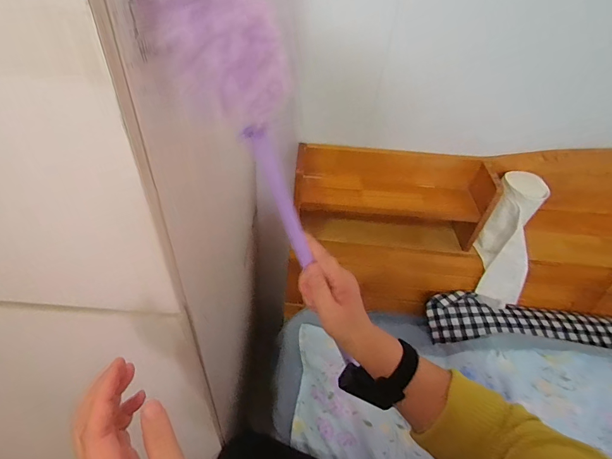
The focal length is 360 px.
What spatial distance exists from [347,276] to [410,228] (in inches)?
20.41

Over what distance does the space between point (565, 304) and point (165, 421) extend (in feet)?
3.465

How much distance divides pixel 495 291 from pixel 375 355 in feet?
2.013

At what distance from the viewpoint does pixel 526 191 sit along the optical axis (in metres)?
0.786

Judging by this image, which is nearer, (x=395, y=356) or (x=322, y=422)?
(x=395, y=356)

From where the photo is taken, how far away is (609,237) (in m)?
1.053

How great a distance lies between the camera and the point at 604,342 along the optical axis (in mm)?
884

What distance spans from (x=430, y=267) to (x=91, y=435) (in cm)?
81.0

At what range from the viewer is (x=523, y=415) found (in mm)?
418

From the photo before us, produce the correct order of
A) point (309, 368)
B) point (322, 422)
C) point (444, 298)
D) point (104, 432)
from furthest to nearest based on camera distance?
point (444, 298) > point (309, 368) > point (322, 422) > point (104, 432)

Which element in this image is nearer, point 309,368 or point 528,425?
point 528,425

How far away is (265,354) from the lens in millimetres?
1191

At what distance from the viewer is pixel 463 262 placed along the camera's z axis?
905 millimetres

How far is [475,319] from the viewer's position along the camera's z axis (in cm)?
89.0

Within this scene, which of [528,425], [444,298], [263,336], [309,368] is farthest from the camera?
[263,336]

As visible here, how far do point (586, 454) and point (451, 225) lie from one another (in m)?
0.584

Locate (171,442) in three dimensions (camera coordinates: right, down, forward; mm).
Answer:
(-99, 156, 255)

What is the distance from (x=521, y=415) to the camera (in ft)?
1.375

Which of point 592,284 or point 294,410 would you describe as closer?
point 294,410

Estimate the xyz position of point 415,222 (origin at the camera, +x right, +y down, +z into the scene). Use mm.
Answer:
(261, -17, 884)

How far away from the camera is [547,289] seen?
97.6 centimetres

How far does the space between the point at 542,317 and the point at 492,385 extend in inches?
10.23

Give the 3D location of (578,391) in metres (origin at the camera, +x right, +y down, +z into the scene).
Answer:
(0.547, 0.326, 0.764)
